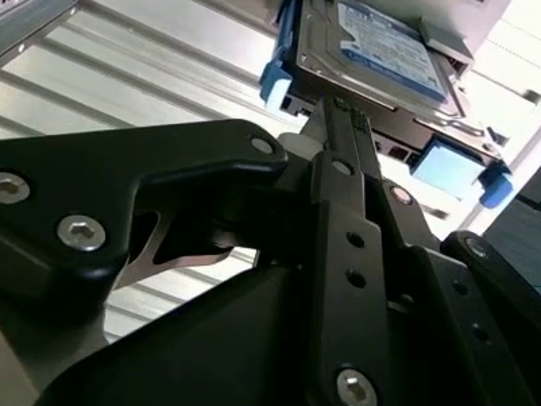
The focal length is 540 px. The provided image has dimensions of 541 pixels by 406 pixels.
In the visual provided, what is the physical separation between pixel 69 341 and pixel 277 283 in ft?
0.104

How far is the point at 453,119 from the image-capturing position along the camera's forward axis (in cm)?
23.5

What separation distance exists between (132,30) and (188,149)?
29.8cm

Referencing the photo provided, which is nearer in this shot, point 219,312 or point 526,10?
point 219,312

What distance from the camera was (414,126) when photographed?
0.729 ft

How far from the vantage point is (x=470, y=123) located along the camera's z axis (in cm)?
24.3

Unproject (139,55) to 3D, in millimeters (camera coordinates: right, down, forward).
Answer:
(-93, -105, 378)

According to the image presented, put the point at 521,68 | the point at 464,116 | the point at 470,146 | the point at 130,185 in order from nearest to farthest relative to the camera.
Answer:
the point at 130,185
the point at 470,146
the point at 464,116
the point at 521,68

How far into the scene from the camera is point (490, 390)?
7.3 cm

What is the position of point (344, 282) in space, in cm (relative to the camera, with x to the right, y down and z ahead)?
(1.2, 1.2, 8.3)

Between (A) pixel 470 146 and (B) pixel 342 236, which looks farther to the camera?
(A) pixel 470 146

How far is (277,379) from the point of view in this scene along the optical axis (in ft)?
0.235

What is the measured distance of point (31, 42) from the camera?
11.87 inches

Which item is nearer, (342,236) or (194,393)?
(194,393)

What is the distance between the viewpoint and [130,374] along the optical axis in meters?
0.064

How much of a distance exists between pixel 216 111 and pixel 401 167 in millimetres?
150

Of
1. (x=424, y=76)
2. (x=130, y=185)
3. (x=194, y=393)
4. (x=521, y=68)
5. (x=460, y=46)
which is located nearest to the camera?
(x=194, y=393)

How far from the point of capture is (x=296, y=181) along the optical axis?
117 mm

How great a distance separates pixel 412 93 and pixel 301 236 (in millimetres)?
155

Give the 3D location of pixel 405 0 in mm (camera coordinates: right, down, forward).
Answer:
(87, -130, 331)

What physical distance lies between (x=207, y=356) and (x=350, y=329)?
0.064ft

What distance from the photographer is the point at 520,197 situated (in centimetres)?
127.3

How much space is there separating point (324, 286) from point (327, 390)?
0.018 m
